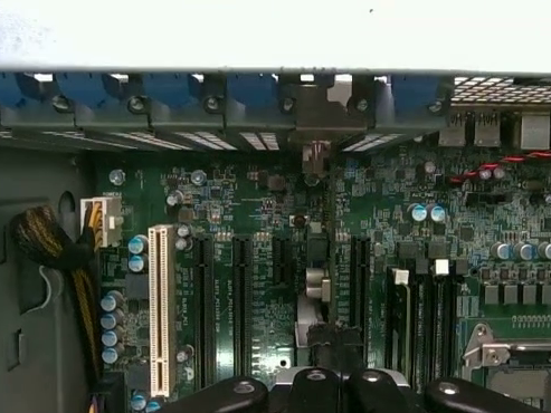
point (x=150, y=326) depth value (millimetres): 222
point (x=414, y=47) depth value (millimetres): 78
point (x=159, y=353) depth value (millimetres): 224
point (x=481, y=0) depth value (millimetres): 77
point (x=122, y=32) depth value (millimetres): 79
point (x=518, y=203) depth value (millimetres): 227
range point (x=150, y=326) to point (x=17, y=275) (millimetres): 66
